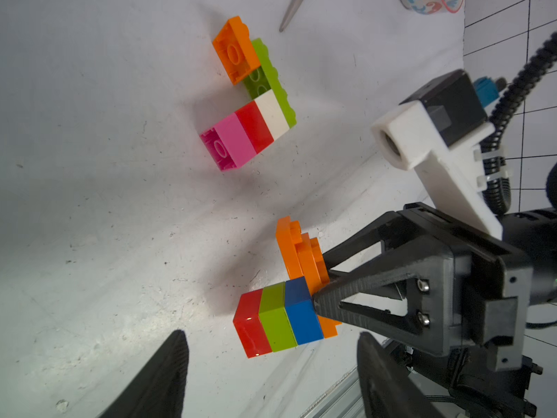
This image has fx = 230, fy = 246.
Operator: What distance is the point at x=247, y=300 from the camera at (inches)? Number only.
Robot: 6.8
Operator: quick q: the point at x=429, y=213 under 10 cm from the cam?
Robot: No
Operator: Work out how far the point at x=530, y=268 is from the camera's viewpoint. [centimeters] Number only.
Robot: 11.1
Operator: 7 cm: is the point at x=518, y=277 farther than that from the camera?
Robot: Yes
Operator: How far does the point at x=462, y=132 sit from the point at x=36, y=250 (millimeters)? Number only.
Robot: 239
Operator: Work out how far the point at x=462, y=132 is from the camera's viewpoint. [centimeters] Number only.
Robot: 12.7
